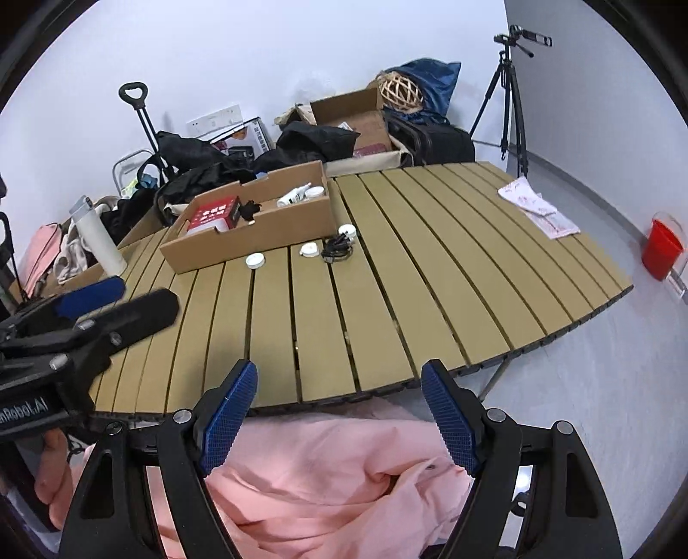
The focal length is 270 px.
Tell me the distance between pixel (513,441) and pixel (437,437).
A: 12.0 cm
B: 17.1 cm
B
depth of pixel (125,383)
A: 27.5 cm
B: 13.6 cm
A
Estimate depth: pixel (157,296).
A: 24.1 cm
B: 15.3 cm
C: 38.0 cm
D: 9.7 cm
D
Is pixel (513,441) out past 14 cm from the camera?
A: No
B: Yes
A
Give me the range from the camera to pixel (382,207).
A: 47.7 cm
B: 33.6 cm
A
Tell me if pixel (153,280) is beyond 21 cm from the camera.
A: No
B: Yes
B
